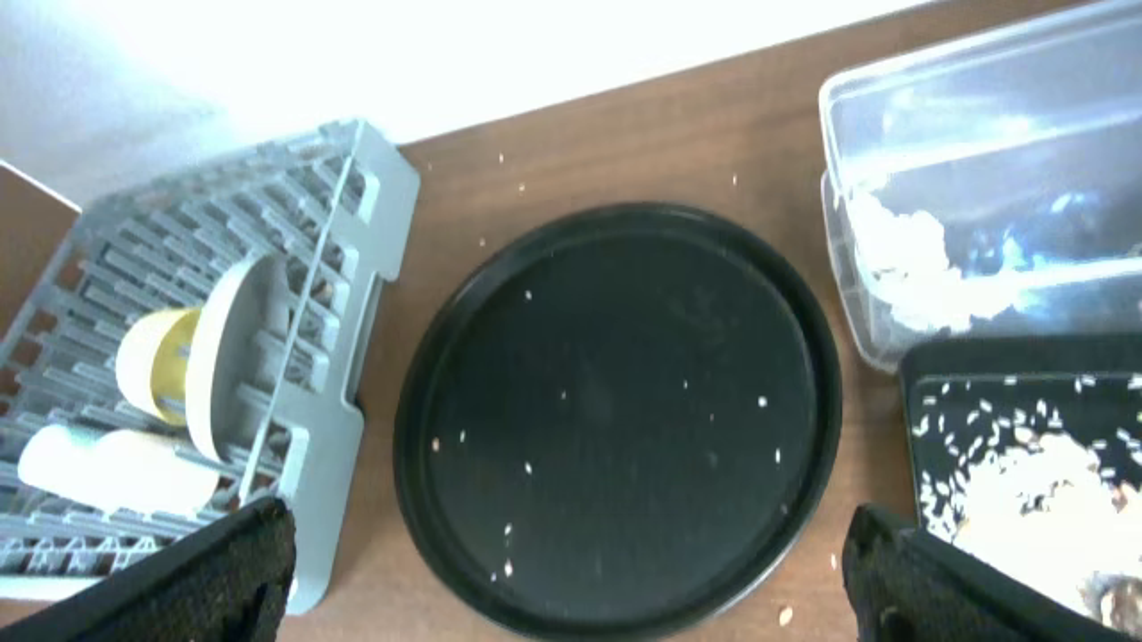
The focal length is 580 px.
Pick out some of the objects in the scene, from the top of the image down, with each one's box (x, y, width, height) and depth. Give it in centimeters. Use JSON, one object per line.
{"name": "clear plastic container", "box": [821, 0, 321, 371], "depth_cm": 43.6}
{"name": "gray dish rack", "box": [0, 121, 419, 492], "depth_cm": 57.5}
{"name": "round black tray", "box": [394, 203, 446, 435], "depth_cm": 45.5}
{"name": "white plate", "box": [186, 255, 103, 207], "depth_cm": 46.7}
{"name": "black rectangular tray", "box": [899, 335, 243, 204], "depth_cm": 37.2}
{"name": "white cup", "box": [18, 424, 201, 91], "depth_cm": 49.7}

